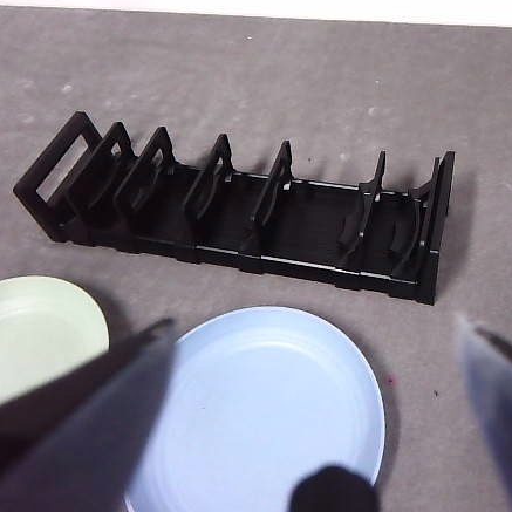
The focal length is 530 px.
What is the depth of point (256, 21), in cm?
79.7
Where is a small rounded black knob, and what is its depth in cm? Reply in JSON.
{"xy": [335, 492], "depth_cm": 38.7}
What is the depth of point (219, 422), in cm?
42.6
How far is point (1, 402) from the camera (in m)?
0.46
